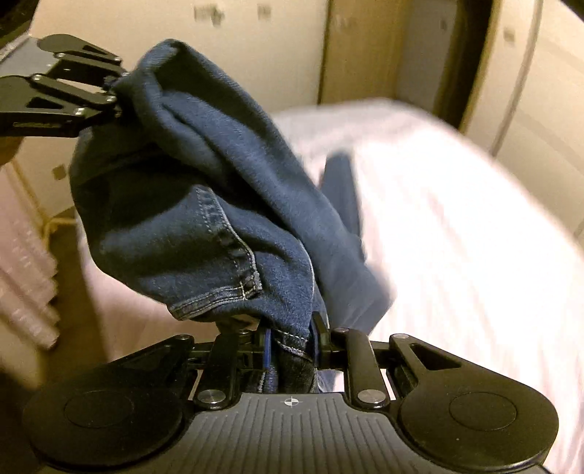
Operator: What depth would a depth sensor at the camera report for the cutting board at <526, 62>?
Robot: I don't see the cutting board anywhere in the frame.
